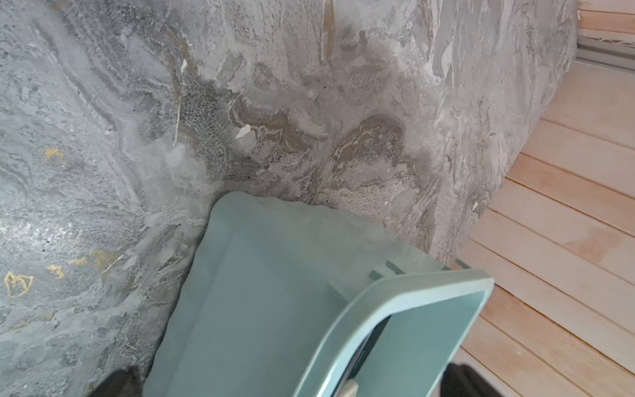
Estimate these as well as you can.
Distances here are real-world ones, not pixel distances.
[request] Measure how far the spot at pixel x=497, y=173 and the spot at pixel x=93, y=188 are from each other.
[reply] approx. 0.654 m
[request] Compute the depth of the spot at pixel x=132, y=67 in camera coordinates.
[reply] approx. 0.178 m
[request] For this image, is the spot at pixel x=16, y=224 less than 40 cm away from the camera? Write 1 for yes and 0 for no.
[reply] 1
